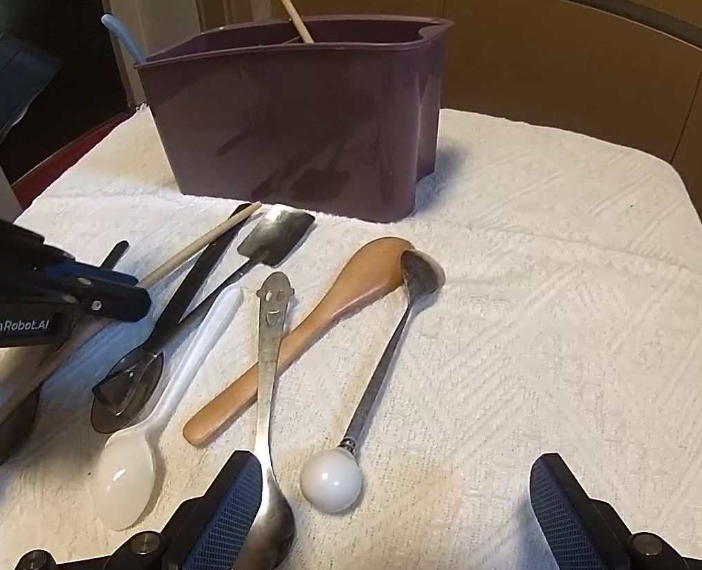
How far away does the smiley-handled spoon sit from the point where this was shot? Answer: 17.0 cm
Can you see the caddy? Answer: yes
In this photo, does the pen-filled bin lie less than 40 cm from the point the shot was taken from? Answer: I don't see the pen-filled bin anywhere in the frame.
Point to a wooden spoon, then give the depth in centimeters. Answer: (x=324, y=316), 19.6 cm
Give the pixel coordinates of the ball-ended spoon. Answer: (x=380, y=371)
